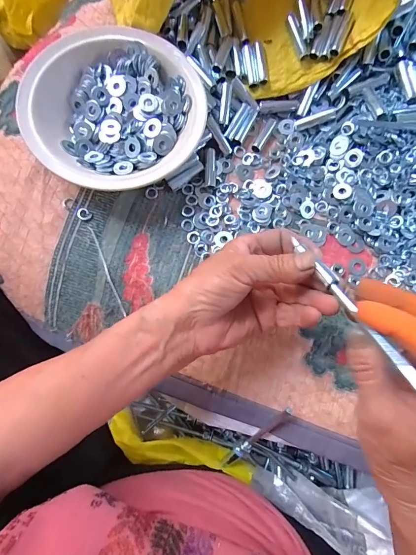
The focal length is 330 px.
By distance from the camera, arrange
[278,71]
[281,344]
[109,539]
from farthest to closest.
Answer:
[278,71]
[281,344]
[109,539]

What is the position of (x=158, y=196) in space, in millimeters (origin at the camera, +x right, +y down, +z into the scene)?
(-52, -86, 345)

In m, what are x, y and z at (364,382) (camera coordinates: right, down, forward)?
(0.098, 0.066, 0.206)

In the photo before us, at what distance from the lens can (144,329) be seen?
0.801 ft

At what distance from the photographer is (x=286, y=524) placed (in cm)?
31.9

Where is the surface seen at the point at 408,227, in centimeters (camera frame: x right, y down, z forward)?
(20.6, -5.1, 33.6)

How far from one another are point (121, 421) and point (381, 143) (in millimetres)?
408

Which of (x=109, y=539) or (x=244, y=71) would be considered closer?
(x=109, y=539)

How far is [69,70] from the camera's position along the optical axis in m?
0.32

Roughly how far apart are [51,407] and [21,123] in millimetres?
251

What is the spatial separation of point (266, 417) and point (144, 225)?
23.0 centimetres

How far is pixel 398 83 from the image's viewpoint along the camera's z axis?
1.130 ft

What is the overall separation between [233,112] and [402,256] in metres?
0.23

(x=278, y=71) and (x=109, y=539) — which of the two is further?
(x=278, y=71)

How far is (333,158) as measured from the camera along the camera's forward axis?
354 mm

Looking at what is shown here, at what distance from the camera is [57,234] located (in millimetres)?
328

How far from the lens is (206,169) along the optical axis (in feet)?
1.13

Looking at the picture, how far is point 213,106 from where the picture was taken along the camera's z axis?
34.7 centimetres

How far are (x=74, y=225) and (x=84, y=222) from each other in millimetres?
10

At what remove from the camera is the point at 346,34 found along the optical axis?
0.33 m

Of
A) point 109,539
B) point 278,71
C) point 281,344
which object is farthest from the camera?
point 278,71

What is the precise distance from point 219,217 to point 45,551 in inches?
11.43
